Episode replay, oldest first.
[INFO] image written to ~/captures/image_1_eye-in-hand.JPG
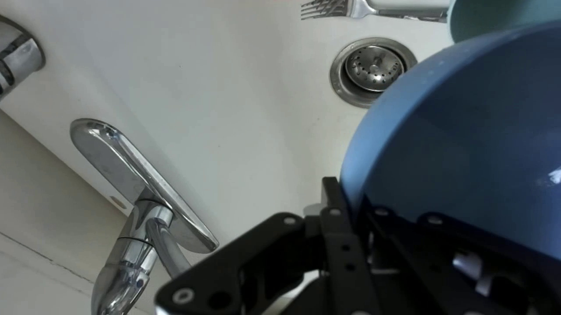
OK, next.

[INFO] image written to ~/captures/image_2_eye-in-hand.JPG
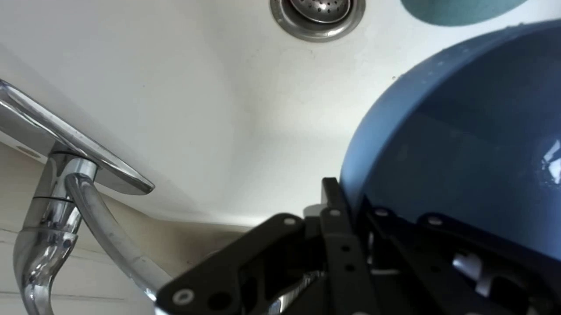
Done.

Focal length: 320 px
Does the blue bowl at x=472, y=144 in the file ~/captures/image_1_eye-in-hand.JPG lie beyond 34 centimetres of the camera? no
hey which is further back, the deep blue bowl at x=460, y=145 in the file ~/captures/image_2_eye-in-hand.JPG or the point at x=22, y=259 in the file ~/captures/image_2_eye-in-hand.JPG the point at x=22, y=259 in the file ~/captures/image_2_eye-in-hand.JPG
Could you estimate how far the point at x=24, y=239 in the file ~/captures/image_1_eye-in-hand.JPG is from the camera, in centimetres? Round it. about 35 centimetres
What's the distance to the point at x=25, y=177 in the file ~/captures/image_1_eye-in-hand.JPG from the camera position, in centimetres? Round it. about 34 centimetres
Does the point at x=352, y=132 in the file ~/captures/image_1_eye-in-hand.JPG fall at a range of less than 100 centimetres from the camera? yes
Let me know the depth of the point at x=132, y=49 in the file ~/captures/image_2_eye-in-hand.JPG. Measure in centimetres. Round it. about 35 centimetres
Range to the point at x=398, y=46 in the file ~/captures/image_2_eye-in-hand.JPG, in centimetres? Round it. about 43 centimetres
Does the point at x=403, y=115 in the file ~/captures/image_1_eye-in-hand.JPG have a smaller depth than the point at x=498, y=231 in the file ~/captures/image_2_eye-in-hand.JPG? yes
